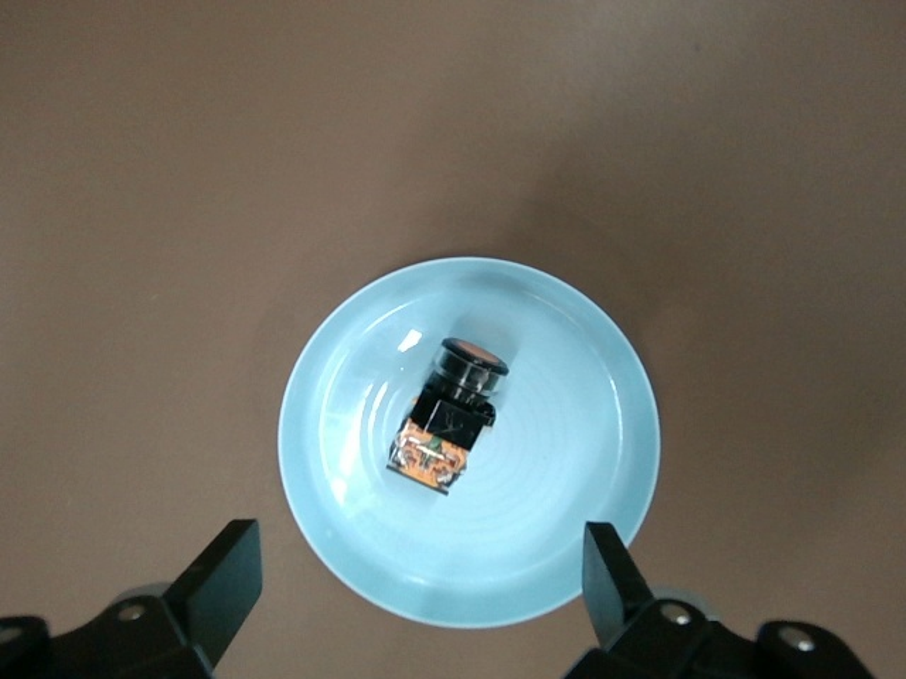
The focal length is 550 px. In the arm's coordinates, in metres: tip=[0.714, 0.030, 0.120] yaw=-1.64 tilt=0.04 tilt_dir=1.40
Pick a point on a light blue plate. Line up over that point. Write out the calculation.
Light blue plate: at (486, 555)
Where the gripper would land: (442, 464)
Error right in the picture ≈ 0.020 m
Error up in the picture ≈ -0.057 m
Picture right, in the arm's axes = (cos(yaw), sin(yaw)) = (cos(-1.64), sin(-1.64)) = (-0.069, -0.998)
Picture up, in the arm's axes = (-sin(yaw), cos(yaw)) = (0.998, -0.069)
Move = error right × picture right + error up × picture up = 0.020 × (-0.069, -0.998) + (-0.057) × (0.998, -0.069) = (-0.058, -0.016) m
New position = tip + move = (0.714, 0.030) + (-0.058, -0.016) = (0.656, 0.014) m
Distance to move = √((-0.058)² + (-0.016)²) = 0.060 m
Lined up before the move (within 0.02 m)? 0.060 ≥ 0.02, so no
